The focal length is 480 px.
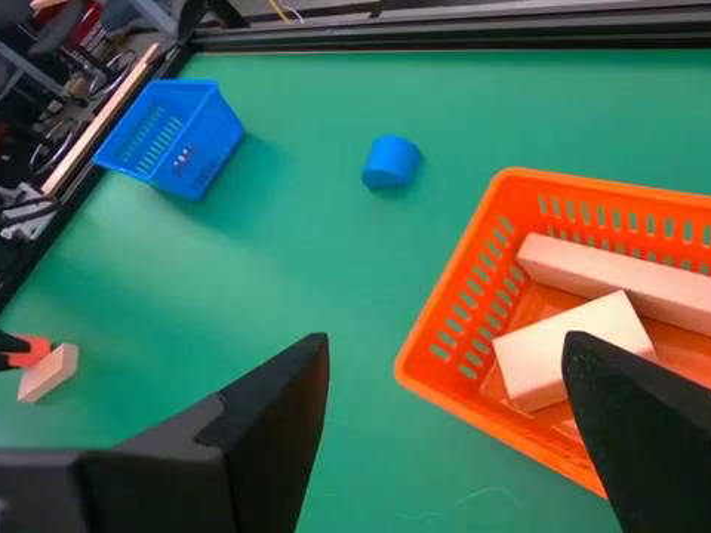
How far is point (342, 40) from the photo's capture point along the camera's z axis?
1.508 feet

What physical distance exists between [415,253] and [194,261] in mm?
225

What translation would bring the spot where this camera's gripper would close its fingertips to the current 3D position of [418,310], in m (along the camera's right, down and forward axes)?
(0.017, 0.007, 0.170)

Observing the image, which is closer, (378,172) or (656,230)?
(656,230)

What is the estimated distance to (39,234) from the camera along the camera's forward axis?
0.627 m

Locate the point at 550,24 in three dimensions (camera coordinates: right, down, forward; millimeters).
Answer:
(129, -160, 303)

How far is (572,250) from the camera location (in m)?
0.206

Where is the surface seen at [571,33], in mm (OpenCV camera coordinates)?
(140, -152, 297)

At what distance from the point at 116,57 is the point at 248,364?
12.583ft

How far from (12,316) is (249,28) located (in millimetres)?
441

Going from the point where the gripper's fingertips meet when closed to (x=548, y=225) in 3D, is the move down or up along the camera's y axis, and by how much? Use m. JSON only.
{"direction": "up", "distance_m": 0.038}

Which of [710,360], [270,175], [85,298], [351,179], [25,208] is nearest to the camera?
[710,360]

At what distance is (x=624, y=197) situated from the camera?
0.181 m

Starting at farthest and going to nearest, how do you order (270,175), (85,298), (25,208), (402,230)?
(25,208) > (85,298) > (270,175) > (402,230)

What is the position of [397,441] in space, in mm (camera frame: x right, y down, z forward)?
(22, 91, 247)

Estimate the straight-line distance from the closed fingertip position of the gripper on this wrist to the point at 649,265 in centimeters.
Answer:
12.7

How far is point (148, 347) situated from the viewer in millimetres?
412

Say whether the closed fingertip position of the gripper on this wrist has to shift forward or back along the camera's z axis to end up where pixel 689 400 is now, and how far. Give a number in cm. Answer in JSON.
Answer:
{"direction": "back", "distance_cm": 4.1}

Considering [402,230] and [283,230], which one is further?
[283,230]

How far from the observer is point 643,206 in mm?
178

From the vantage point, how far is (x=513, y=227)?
8.78 inches

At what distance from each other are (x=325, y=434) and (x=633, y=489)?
217 mm

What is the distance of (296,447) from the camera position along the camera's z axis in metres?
0.084

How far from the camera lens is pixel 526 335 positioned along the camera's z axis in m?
0.200

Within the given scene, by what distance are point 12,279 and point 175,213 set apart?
10.84 inches

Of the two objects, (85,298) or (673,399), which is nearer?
(673,399)

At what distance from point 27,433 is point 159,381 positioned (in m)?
0.166
